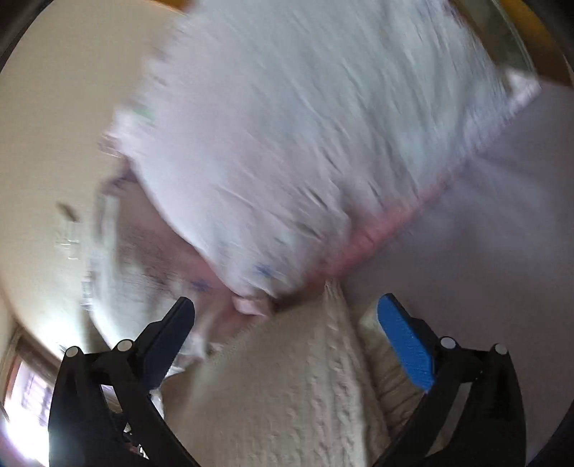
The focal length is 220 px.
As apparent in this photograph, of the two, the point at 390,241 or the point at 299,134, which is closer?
the point at 299,134

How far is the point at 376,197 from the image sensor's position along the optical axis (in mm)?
179

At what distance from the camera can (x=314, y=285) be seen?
0.827 feet

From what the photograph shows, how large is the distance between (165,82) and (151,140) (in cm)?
6.2

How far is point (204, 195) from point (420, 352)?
190 mm

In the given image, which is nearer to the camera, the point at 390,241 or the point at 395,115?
the point at 395,115

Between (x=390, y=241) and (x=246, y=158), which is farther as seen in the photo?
(x=390, y=241)

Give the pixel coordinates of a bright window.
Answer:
(25, 413)

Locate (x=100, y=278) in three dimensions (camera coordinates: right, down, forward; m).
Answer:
(-0.333, 0.075, 0.282)

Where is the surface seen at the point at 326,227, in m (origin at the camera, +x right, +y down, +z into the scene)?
(0.035, -0.008, 0.191)

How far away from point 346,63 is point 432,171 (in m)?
0.125

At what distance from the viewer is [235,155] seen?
156 millimetres

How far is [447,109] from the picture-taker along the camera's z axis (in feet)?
0.400

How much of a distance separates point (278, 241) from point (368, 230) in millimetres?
91

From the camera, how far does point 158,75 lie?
0.487 ft

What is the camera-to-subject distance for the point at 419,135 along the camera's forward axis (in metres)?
0.140

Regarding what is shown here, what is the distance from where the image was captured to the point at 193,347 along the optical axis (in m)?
0.304

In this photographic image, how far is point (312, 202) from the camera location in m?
0.175
